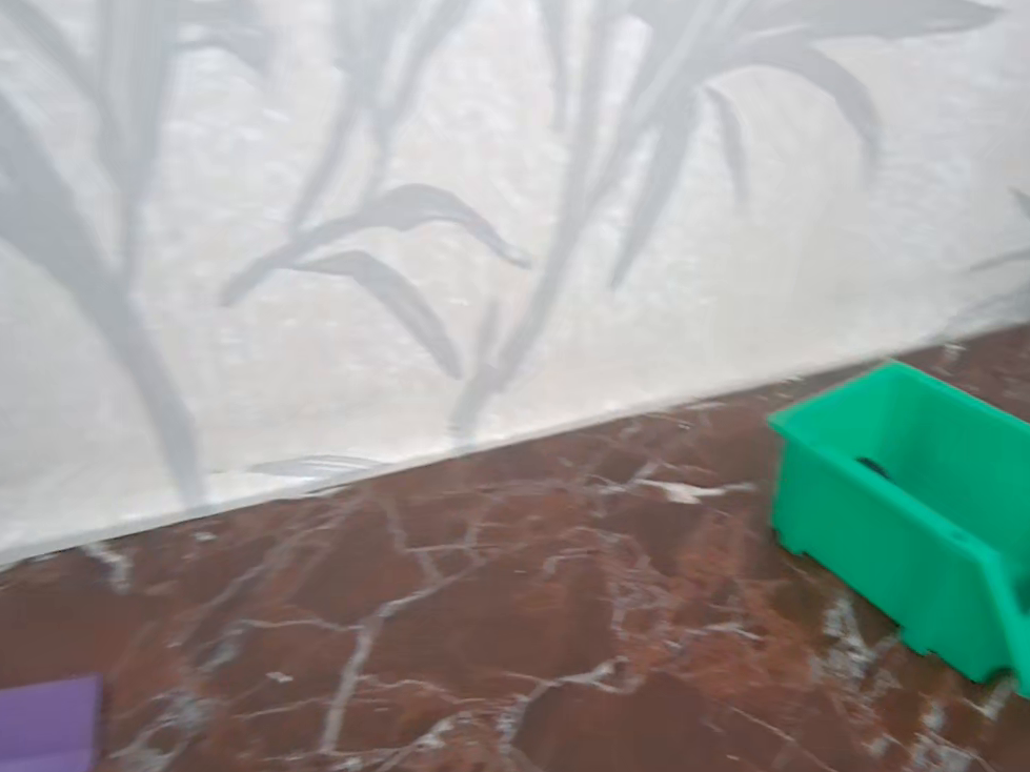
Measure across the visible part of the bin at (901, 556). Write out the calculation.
Real size ≈ 13.8 cm
Edges: (899, 628), (1007, 413)
Apparent size = sqrt((1007 - 899)^2 + (628 - 413)^2) = 241 px
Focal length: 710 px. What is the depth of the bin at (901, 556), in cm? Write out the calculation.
Depth = focal length * real size / apparent size = 710 * 13.8 / 241 = 40.7 cm
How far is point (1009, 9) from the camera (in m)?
0.551
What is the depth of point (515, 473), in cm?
52.2
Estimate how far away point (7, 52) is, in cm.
36.9
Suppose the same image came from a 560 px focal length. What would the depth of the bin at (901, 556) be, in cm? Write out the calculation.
Depth = focal length * real size / apparent size = 560 * 13.8 / 241 = 32.1 cm
